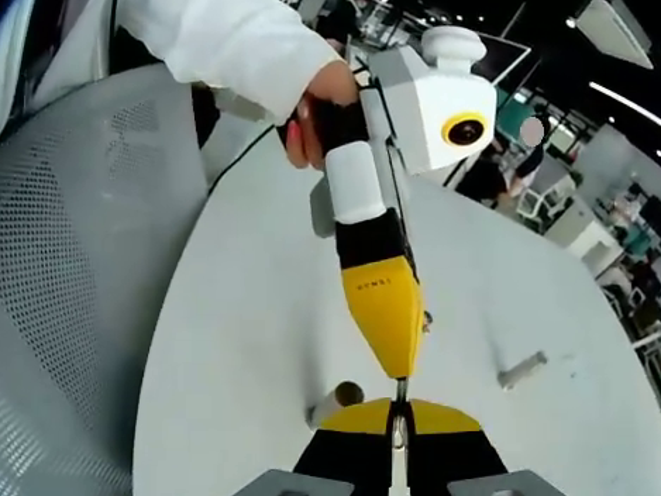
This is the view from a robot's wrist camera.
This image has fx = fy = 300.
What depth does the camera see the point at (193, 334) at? 224 millimeters
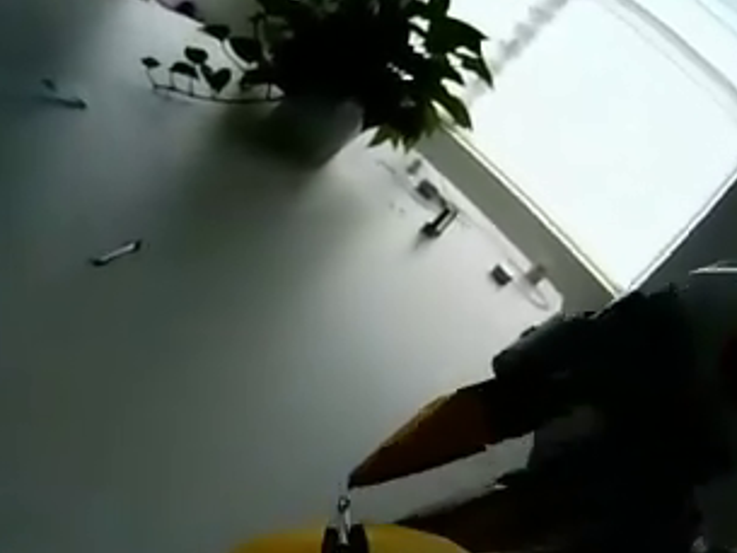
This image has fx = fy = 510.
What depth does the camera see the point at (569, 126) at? 2178 millimeters
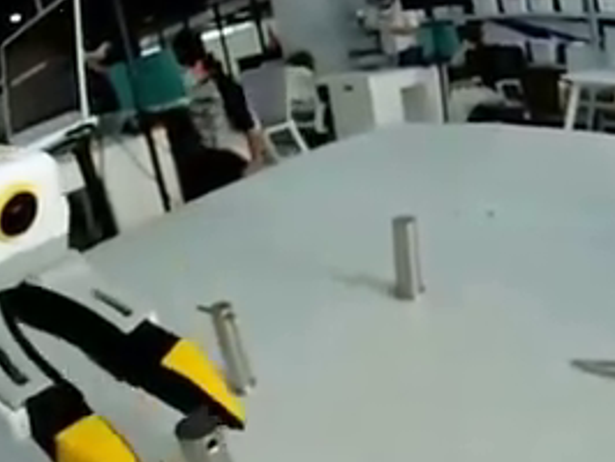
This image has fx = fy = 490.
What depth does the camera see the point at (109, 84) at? 2057 millimeters
